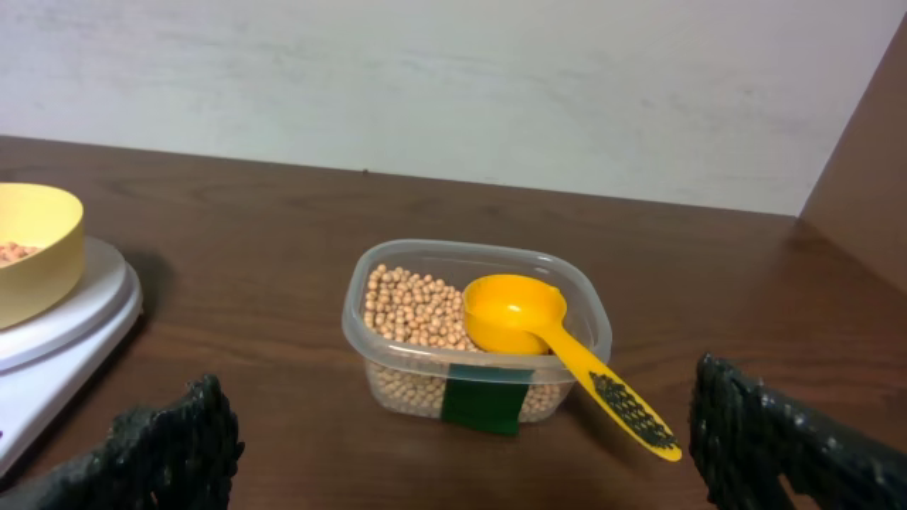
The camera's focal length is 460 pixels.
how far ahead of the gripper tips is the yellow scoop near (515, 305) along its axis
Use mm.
Roughly 187 mm
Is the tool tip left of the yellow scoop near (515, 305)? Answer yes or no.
Yes
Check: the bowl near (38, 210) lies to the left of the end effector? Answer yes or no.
Yes
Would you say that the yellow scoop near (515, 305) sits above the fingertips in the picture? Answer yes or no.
Yes
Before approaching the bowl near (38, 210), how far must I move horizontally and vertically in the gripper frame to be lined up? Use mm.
278 mm left / 31 mm down
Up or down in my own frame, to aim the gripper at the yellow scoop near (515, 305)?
Down
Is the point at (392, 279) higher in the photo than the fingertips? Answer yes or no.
Yes
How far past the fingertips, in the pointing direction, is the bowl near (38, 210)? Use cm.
Roughly 21.7 cm
